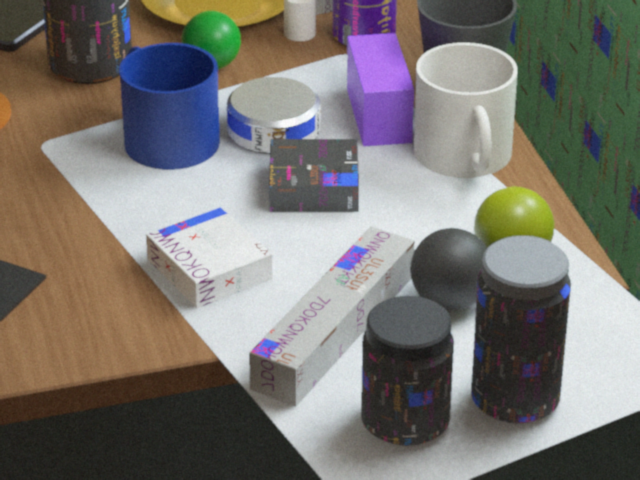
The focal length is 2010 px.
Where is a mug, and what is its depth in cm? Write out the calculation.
Pixel: (461, 118)
Endpoints: (462, 177), (467, 43)
Size in the image = √((467 - 462)² + (177 - 43)²) = 134 px
Actual size ≈ 12.3 cm
Depth = focal length · actual size / size in the image = 2010 · 12.3 / 134 = 184.5 cm
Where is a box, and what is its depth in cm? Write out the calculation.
Pixel: (209, 257)
Endpoints: (163, 274), (254, 238)
Size in the image = √((254 - 163)² + (274 - 238)²) = 98 px
Actual size ≈ 8.1 cm
Depth = focal length · actual size / size in the image = 2010 · 8.1 / 98 = 166.1 cm
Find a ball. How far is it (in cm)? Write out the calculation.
Pixel: (214, 36)
Endpoints: (190, 19), (237, 52)
Size in the image = √((237 - 190)² + (52 - 19)²) = 57 px
Actual size ≈ 5.4 cm
Depth = focal length · actual size / size in the image = 2010 · 5.4 / 57 = 190.4 cm
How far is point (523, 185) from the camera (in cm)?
177.4
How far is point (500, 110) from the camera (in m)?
1.75
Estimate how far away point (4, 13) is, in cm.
199.7
